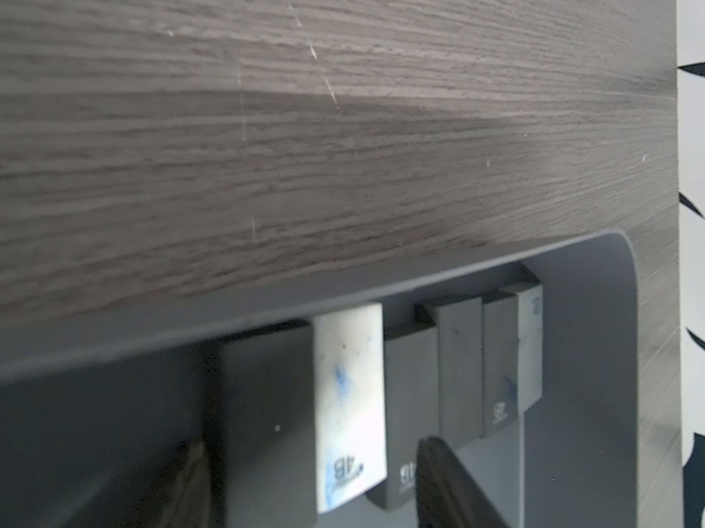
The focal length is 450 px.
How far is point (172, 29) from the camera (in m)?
0.09
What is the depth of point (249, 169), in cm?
10.6
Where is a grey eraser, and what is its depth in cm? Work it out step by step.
Location: (455, 316)
Endpoints: (447, 296), (473, 439)
Size in the image = √((473 − 447)² + (439 − 296)²) = 145 px
Physical size ≈ 4.8 cm
Distance from the camera = focal length × physical size ÷ size in the image = 450 × 4.8 ÷ 145 = 14.9 cm
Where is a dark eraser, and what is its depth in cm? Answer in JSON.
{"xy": [410, 344], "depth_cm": 12.6}
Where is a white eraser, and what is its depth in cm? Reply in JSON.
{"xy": [348, 333], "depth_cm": 11.0}
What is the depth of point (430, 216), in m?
0.15
